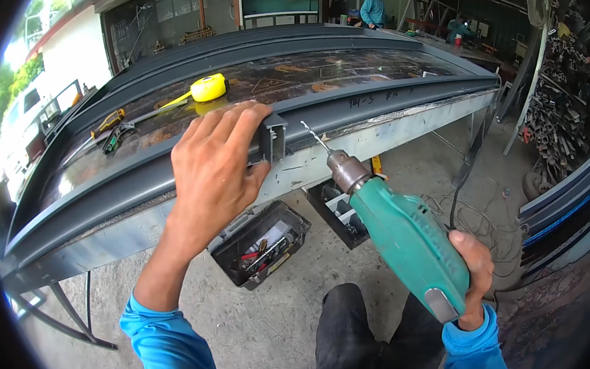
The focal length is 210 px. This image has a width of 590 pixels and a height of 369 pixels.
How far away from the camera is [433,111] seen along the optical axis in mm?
375

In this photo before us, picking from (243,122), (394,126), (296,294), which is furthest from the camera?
(296,294)

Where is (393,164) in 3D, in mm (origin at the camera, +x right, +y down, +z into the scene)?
(669, -132, 1332)

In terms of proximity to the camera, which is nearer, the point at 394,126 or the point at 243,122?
the point at 243,122

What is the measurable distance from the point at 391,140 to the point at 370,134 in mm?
72

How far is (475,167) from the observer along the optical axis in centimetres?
128.0

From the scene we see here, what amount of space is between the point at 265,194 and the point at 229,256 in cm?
71.7

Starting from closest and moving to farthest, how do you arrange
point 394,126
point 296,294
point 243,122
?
point 243,122
point 394,126
point 296,294

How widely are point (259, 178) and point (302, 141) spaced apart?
3.26 inches

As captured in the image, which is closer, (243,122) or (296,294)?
(243,122)

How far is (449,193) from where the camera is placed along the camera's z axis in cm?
112.2

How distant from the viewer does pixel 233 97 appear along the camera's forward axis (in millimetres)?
384

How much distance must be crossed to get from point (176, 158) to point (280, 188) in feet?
0.541

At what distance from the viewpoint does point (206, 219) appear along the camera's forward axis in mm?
174

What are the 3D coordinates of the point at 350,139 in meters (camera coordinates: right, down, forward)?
(0.085, -0.068, 0.312)

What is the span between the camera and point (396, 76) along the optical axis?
0.480m

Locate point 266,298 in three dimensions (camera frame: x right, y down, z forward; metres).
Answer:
(-0.129, 0.493, 0.820)

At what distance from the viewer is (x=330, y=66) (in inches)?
20.28

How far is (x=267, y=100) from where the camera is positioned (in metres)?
0.360

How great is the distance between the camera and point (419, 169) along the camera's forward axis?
1.291m

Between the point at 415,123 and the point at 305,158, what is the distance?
0.256 metres

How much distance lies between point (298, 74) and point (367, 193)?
15.90 inches
